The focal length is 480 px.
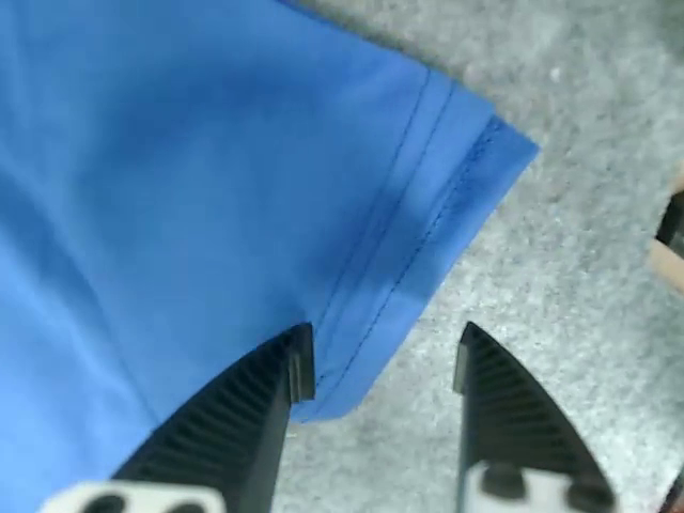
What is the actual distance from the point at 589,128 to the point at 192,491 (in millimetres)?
122

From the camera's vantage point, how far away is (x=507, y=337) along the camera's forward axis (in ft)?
0.509

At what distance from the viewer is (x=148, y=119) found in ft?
0.368

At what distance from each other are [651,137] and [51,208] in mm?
154

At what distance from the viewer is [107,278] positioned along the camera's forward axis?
0.130 meters

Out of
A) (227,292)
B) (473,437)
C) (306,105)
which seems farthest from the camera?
(227,292)

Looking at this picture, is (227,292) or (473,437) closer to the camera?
(473,437)

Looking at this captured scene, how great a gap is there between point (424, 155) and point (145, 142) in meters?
0.066

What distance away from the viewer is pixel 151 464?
83mm

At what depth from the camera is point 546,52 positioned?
0.380 feet

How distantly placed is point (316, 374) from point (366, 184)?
0.061 m

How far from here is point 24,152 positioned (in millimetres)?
116

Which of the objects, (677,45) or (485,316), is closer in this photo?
(677,45)

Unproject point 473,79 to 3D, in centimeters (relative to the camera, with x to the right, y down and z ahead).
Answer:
(3.2, -4.3, 11.8)

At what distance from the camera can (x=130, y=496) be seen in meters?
0.072

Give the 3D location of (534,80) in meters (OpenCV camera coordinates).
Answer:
(0.048, -0.043, 0.119)

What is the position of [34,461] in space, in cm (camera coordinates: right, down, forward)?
(-10.4, 6.9, 16.4)

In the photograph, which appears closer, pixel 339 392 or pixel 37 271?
pixel 37 271

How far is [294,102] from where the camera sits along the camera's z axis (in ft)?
0.363

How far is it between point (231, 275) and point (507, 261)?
79 millimetres

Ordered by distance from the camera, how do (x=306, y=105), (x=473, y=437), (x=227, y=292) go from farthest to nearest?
(x=227, y=292) > (x=306, y=105) > (x=473, y=437)

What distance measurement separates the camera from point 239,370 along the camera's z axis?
0.110m

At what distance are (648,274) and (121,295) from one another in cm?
15.4
